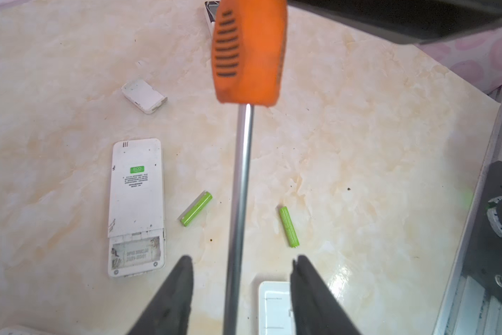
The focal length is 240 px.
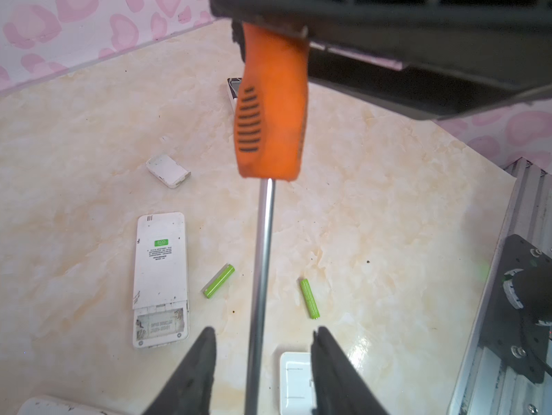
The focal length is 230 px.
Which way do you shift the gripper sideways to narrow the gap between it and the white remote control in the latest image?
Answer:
left
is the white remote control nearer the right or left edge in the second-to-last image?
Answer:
left
